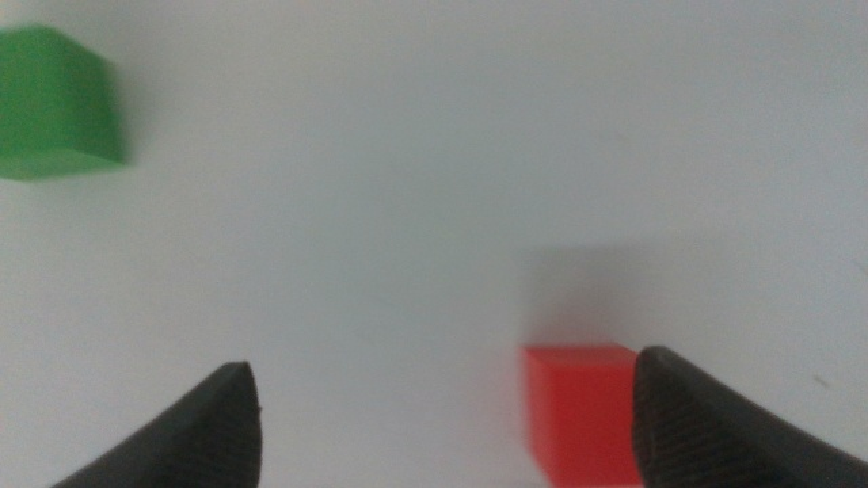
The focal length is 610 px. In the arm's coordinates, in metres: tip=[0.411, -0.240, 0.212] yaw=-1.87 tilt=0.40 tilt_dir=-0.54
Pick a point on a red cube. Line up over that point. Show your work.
Red cube: at (579, 377)
Going straight down, the gripper lands at: (407, 316)
Error right in the picture ≈ 0.060 m
Error up in the picture ≈ -0.019 m
Picture right, in the arm's axes = (cos(yaw), sin(yaw)) = (cos(-1.87), sin(-1.87)) = (-0.295, -0.956)
Picture up, in the arm's axes = (-sin(yaw), cos(yaw)) = (0.956, -0.295)
Move = error right × picture right + error up × picture up = 0.060 × (-0.295, -0.956) + (-0.019) × (0.956, -0.295) = (-0.036, -0.052) m
New position = tip + move = (0.411, -0.240) + (-0.036, -0.052) = (0.375, -0.292) m
Length of the move = √((-0.036)² + (-0.052)²) = 0.063 m
Lined up before the move (within 0.02 m)? 0.063 ≥ 0.02, so no
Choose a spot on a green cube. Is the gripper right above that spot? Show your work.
Green cube: at (58, 115)
Going straight down, the gripper lands at: (407, 316)
Error right in the picture ≈ -0.141 m
Error up in the picture ≈ 0.090 m
Picture right, in the arm's axes = (cos(yaw), sin(yaw)) = (cos(-1.87), sin(-1.87)) = (-0.295, -0.956)
Picture up, in the arm's axes = (-sin(yaw), cos(yaw)) = (0.956, -0.295)
Move = error right × picture right + error up × picture up = -0.141 × (-0.295, -0.956) + 0.090 × (0.956, -0.295) = (0.128, 0.108) m
New position = tip + move = (0.411, -0.240) + (0.128, 0.108) = (0.539, -0.132) m
Length of the move = √(0.128² + 0.108²) = 0.167 m
Lined up (within 0.02 m)? 0.167 ≥ 0.02, so no
